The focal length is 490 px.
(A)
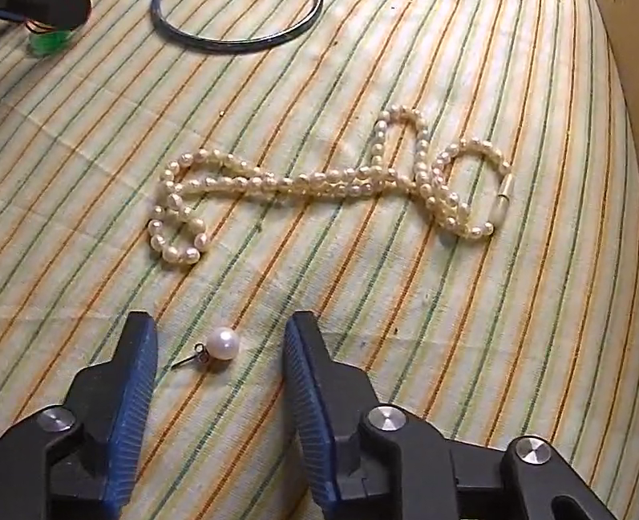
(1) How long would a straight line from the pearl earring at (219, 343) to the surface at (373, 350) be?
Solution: 4 cm
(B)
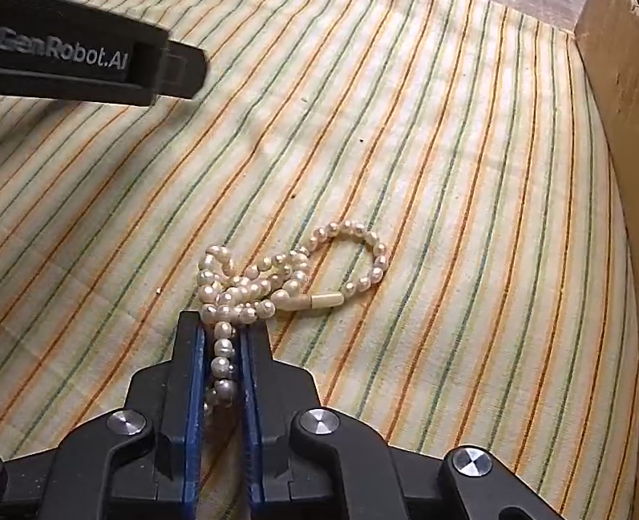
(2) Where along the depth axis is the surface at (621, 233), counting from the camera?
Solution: 16 cm
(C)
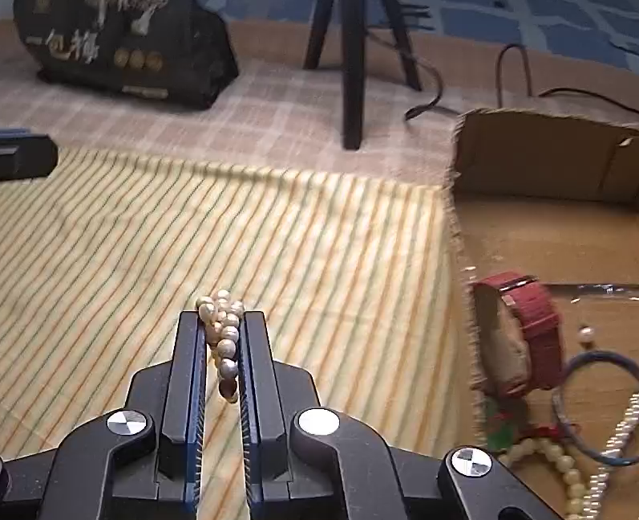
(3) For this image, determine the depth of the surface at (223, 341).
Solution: 12 cm
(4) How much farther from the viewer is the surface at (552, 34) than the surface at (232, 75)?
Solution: 13 cm
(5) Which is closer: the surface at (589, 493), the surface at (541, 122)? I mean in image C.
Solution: The surface at (589, 493)
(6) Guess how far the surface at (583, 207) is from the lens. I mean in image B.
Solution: 16 cm
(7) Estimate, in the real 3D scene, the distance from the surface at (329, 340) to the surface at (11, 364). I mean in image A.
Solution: 9 cm
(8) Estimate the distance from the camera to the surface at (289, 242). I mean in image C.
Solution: 30 cm
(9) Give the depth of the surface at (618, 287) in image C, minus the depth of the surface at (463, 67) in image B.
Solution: 8 cm
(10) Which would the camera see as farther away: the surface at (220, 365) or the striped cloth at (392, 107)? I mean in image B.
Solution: The striped cloth at (392, 107)
